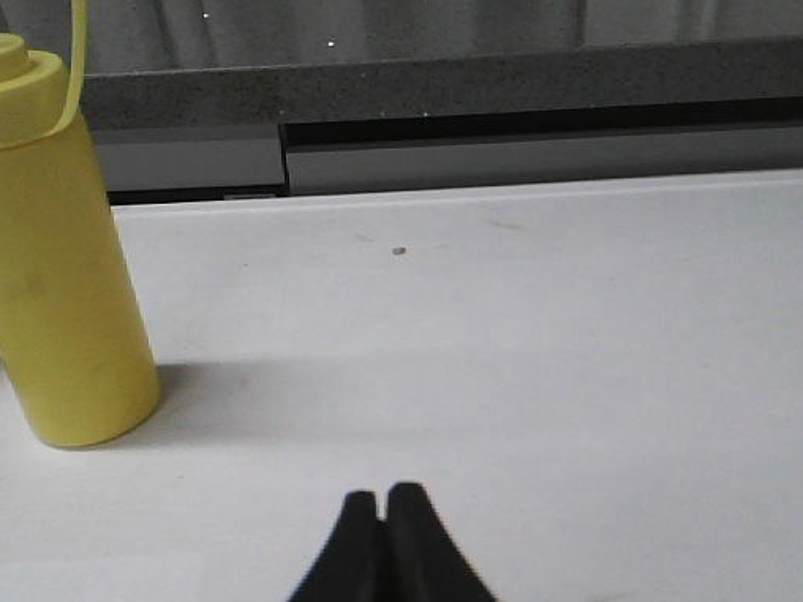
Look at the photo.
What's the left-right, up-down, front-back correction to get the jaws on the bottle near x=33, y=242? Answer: Left 5.3 inches; up 0.0 inches; forward 7.4 inches
